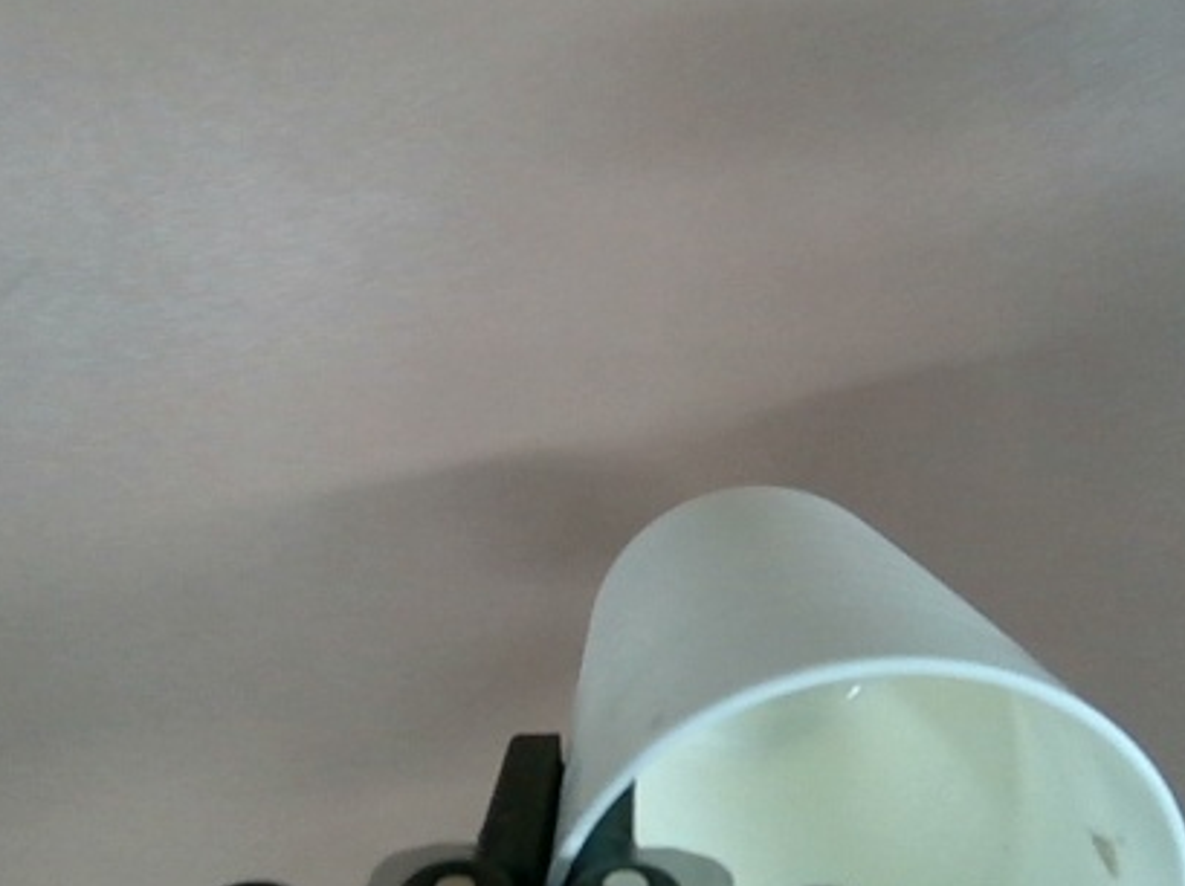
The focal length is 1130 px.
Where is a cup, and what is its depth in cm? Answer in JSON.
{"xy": [812, 716], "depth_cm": 21.4}
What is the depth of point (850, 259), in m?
0.252
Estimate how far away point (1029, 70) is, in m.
0.245
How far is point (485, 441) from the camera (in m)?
0.259
